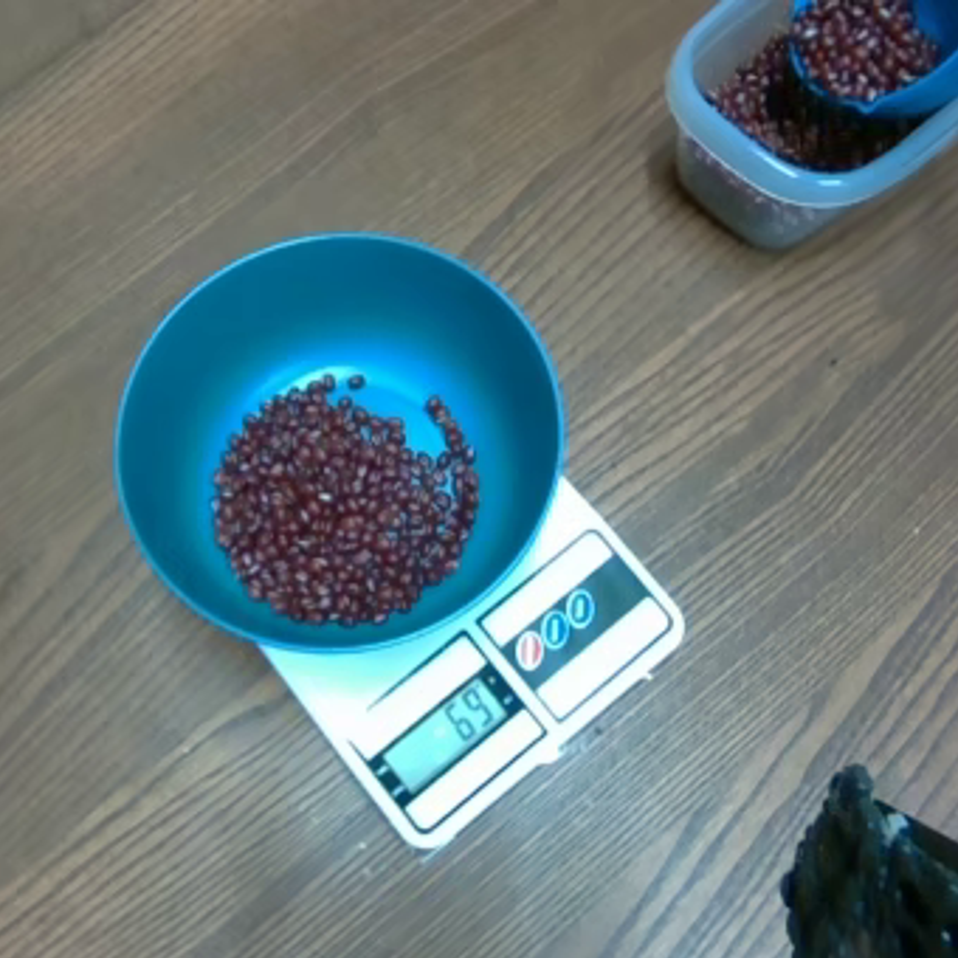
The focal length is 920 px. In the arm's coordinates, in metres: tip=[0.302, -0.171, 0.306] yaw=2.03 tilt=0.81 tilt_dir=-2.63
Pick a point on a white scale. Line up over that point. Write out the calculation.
White scale: pixel (449, 708)
Where the gripper would land: (420, 843)
Offset right in the image ≈ 0.012 m
Offset up in the image ≈ 0.054 m
Image right, in the arm's axes = (cos(yaw), sin(yaw)) = (cos(2.03), sin(2.03)) = (-0.443, 0.896)
Image up, in the arm's axes = (-sin(yaw), cos(yaw)) = (-0.896, -0.443)
Move = offset right × image right + offset up × image up = 0.012 × (-0.443, 0.896) + 0.054 × (-0.896, -0.443) = (-0.054, -0.013) m
Target = tip + move = (0.302, -0.171) + (-0.054, -0.013) = (0.248, -0.184) m
Distance to move = √((-0.054)² + (-0.013)²) = 0.056 m
Already lined up (within 0.02 m)? 0.056 ≥ 0.02, so no
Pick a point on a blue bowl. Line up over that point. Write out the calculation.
Blue bowl: pixel (336, 305)
Where the gripper would land: (420, 843)
Offset right in the image ≈ -0.033 m
Offset up in the image ≈ 0.218 m
Image right, in the arm's axes = (cos(yaw), sin(yaw)) = (cos(2.03), sin(2.03)) = (-0.443, 0.896)
Image up, in the arm's axes = (-sin(yaw), cos(yaw)) = (-0.896, -0.443)
Move = offset right × image right + offset up × image up = -0.033 × (-0.443, 0.896) + 0.218 × (-0.896, -0.443) = (-0.181, -0.126) m
Target = tip + move = (0.302, -0.171) + (-0.181, -0.126) = (0.121, -0.297) m
Distance to move = √((-0.181)² + (-0.126)²) = 0.221 m
Already lined up (within 0.02 m)? 0.221 ≥ 0.02, so no
